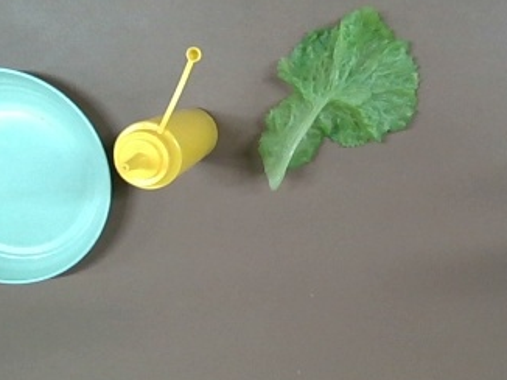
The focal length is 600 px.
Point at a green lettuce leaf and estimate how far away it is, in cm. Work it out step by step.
Position in the image: (352, 72)
Edges: (265, 123), (409, 56)
Span in pixels = sqrt((409 - 265)^2 + (123 - 56)^2) = 159 px
Real span: about 13.9 cm
Depth = focal length * real span / span in pixels = 600 * 13.9 / 159 = 52.5 cm
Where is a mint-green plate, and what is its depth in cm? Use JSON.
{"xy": [2, 175], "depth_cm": 55.8}
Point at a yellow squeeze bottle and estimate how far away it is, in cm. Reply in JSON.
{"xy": [157, 150], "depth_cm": 40.5}
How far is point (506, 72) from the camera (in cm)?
53.7
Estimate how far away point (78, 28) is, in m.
0.533
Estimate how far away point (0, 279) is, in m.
0.557
